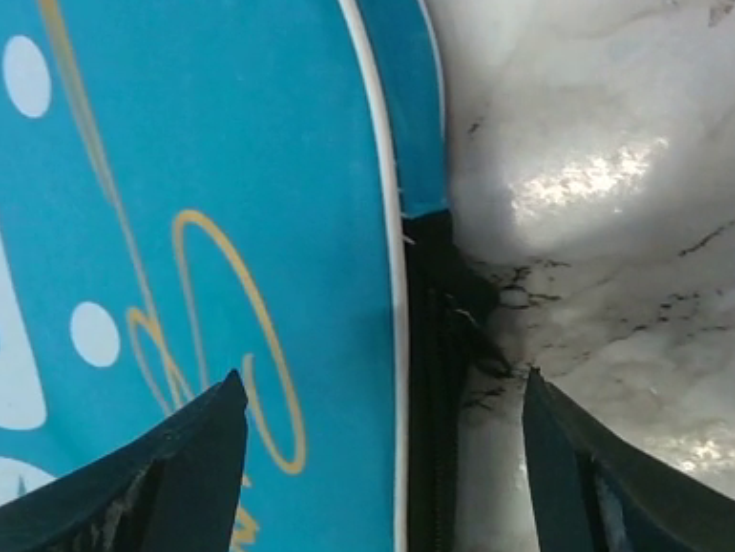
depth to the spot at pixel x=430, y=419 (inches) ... 6.9
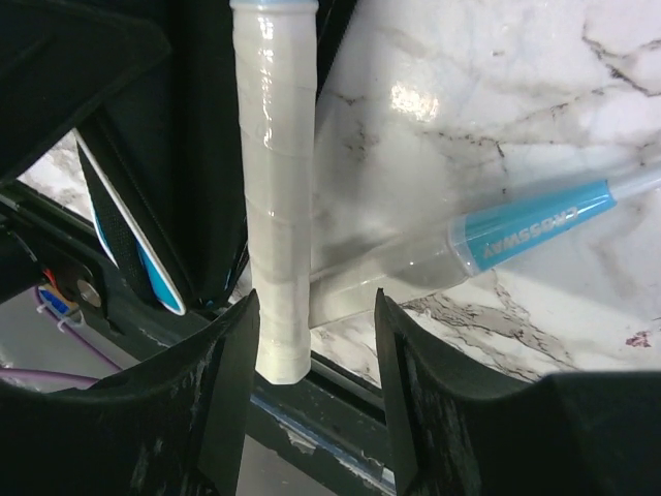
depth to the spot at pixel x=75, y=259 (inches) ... 13.6
